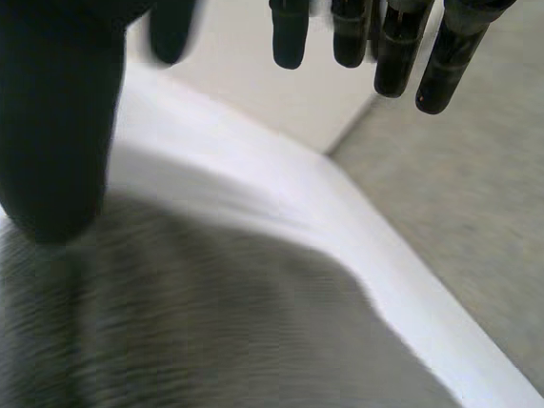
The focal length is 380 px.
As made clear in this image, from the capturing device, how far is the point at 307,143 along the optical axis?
2.768ft

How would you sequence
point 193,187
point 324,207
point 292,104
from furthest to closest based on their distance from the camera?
point 292,104
point 324,207
point 193,187

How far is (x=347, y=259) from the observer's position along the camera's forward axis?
448 millimetres

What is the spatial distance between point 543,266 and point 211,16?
638 millimetres

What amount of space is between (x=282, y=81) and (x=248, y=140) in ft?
0.652

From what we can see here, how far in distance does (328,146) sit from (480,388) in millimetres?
592

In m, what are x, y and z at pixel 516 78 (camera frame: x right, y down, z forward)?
(0.431, -0.221, 0.646)

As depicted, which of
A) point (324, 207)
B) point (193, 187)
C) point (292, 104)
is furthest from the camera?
point (292, 104)

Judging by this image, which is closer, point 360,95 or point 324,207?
point 324,207

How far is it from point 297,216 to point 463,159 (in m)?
0.401

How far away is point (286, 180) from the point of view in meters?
0.541

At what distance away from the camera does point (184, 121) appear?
47.5cm

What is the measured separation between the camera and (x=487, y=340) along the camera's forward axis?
0.559 metres

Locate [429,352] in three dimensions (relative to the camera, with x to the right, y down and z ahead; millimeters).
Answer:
(165, 155, 393)

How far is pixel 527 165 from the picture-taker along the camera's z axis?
602 millimetres

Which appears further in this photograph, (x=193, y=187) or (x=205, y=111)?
(x=205, y=111)

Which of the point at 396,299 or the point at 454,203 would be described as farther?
the point at 454,203

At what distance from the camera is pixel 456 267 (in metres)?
0.643

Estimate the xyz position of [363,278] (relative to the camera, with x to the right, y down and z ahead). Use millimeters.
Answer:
(105, 86, 433)

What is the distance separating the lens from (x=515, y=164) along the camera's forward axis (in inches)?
24.18

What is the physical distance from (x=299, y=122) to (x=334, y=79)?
0.371ft

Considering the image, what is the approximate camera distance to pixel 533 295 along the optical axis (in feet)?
1.826

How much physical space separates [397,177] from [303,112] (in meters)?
0.237
